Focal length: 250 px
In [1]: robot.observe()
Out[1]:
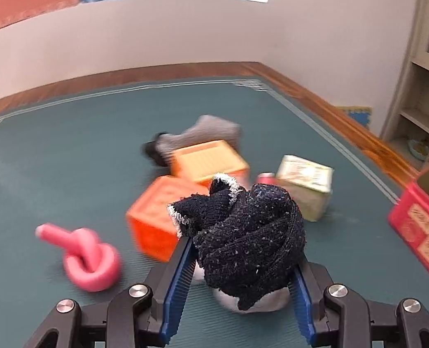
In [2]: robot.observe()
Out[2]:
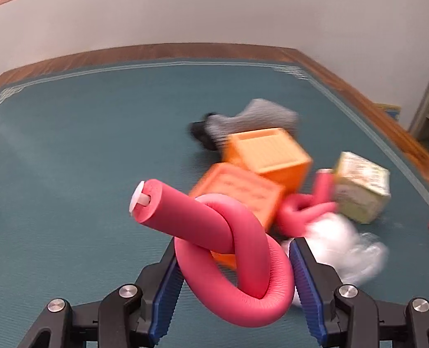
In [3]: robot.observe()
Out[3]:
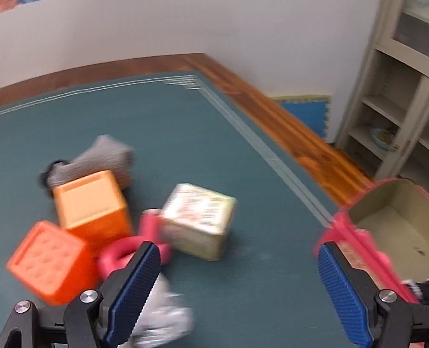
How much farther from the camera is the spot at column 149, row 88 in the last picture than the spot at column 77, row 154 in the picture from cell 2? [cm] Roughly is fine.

23 centimeters

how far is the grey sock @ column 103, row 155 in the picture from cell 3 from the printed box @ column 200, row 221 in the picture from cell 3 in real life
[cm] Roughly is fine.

about 12 centimeters

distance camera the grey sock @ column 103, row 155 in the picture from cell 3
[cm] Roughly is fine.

about 23 centimeters

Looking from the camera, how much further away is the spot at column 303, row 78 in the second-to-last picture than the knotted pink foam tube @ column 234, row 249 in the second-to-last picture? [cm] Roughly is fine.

about 41 centimeters

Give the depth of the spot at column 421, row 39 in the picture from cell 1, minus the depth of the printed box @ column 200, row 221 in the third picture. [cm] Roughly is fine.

66 centimeters

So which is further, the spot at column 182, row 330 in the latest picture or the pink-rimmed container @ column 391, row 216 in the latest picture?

the pink-rimmed container @ column 391, row 216 in the latest picture

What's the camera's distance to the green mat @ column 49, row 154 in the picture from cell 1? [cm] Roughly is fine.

about 33 centimeters

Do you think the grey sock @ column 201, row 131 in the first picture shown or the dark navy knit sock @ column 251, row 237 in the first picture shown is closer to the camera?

the dark navy knit sock

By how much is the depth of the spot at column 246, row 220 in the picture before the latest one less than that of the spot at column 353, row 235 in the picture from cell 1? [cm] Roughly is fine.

14 centimeters

